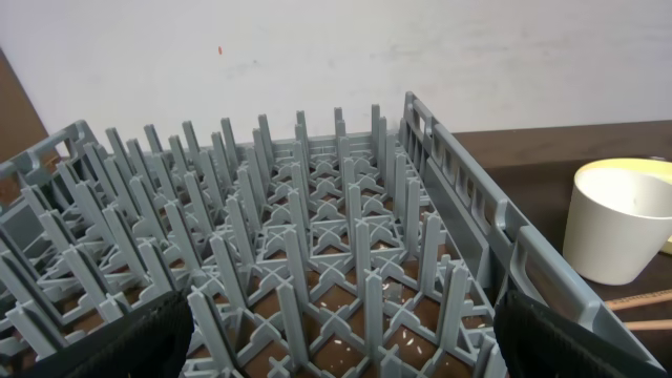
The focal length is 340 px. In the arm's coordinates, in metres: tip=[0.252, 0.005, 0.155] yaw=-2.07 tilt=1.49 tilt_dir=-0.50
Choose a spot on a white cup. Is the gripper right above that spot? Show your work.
White cup: pixel (620, 219)
Where the gripper would land: below the picture
Error right in the picture ≈ 0.214 m
Error up in the picture ≈ 0.149 m
Picture right, in the arm's axes = (cos(yaw), sin(yaw)) = (cos(-2.07), sin(-2.07)) = (-0.479, -0.878)
Picture up, in the arm's axes = (-sin(yaw), cos(yaw)) = (0.878, -0.479)
Move = error right × picture right + error up × picture up = 0.214 × (-0.479, -0.878) + 0.149 × (0.878, -0.479) = (0.028, -0.259) m
New position = tip + move = (0.252, 0.005) + (0.028, -0.259) = (0.280, -0.254) m
Distance to move = √(0.028² + (-0.259)²) = 0.261 m
Lined up (within 0.02 m)? 0.261 ≥ 0.02, so no
